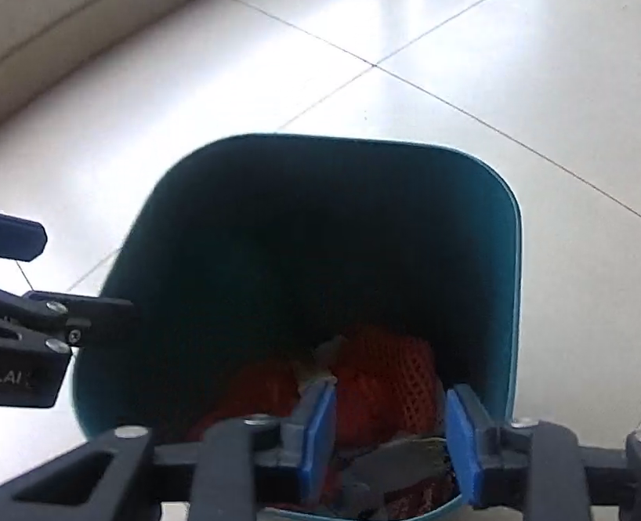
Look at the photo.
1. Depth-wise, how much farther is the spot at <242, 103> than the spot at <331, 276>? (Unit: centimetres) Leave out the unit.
36.8
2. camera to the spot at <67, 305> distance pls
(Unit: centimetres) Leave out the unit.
17.3
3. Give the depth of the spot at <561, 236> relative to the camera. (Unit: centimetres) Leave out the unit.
60.1
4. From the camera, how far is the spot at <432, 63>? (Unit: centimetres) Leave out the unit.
81.3
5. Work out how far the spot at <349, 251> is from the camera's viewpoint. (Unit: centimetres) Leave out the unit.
41.9
